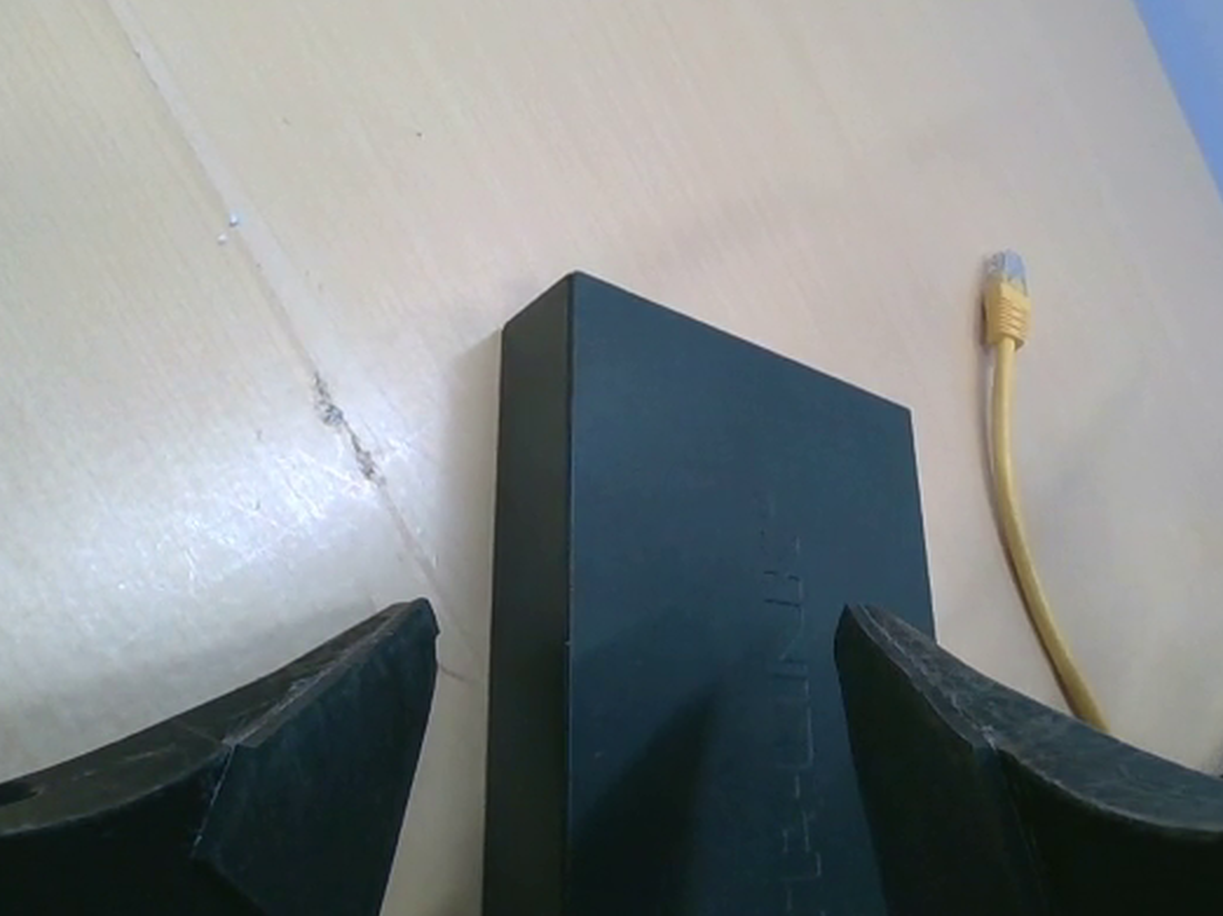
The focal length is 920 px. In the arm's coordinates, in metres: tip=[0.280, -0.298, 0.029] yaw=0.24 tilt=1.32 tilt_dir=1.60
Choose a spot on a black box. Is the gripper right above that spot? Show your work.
Black box: pixel (704, 495)
Where the gripper would land: (631, 621)
Offset right in the picture: about 0.014 m
Offset up in the picture: about 0.024 m
Picture right, in the arm's axes = (cos(yaw), sin(yaw)) = (cos(0.24), sin(0.24)) = (0.971, 0.238)
Picture up, in the arm's axes = (-sin(yaw), cos(yaw)) = (-0.238, 0.971)
Move = offset right * picture right + offset up * picture up = 0.014 * (0.971, 0.238) + 0.024 * (-0.238, 0.971) = (0.008, 0.027) m
New position = tip + move = (0.280, -0.298) + (0.008, 0.027) = (0.288, -0.271) m
Length of the move = sqrt(0.008^2 + 0.027^2) = 0.028 m
Lined up (within 0.02 m)? 0.028 >= 0.02, so no
